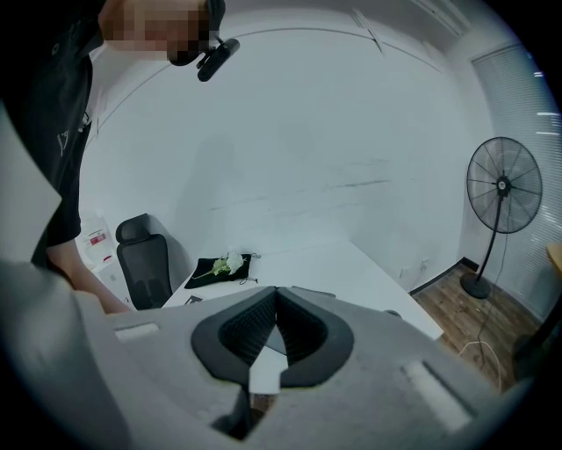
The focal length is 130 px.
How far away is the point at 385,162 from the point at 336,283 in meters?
0.694

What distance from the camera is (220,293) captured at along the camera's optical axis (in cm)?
48.1

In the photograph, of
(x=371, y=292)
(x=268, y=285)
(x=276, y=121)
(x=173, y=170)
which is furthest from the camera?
(x=173, y=170)

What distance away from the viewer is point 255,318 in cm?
7.0

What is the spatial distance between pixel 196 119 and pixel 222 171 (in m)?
0.351

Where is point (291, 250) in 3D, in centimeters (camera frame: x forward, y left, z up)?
(72.3, -7.5, -15.6)

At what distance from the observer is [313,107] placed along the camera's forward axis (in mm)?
529

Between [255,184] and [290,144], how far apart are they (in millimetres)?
255

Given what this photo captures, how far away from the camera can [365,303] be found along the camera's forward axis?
31.6 cm

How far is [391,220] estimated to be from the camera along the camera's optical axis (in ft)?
2.192

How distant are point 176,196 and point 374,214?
1.143 meters

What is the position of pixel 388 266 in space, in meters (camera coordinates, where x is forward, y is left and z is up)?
(0.753, -0.785, -0.318)

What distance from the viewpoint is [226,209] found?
671 mm

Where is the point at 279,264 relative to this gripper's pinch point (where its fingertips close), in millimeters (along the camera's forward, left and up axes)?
(510, -17, -153)

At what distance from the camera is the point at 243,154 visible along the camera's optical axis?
0.599m

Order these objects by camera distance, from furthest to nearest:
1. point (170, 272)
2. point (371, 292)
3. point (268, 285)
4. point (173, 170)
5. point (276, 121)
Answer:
point (170, 272), point (173, 170), point (276, 121), point (268, 285), point (371, 292)

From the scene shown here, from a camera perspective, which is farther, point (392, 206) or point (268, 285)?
point (392, 206)

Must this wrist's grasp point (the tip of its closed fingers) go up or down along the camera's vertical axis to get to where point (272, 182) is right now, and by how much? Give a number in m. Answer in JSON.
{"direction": "up", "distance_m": 0.246}

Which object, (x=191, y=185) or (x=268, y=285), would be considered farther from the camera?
(x=191, y=185)

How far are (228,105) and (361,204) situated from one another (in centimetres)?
87.3

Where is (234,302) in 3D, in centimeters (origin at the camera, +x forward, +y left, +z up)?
(7.1, 2.6, -4.9)

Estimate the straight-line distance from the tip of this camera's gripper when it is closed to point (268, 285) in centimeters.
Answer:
43.5

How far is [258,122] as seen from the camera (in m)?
0.556

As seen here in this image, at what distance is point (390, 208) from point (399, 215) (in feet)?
0.344

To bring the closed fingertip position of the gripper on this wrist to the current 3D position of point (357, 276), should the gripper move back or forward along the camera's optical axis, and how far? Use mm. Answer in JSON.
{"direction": "forward", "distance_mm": 327}

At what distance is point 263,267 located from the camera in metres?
0.619
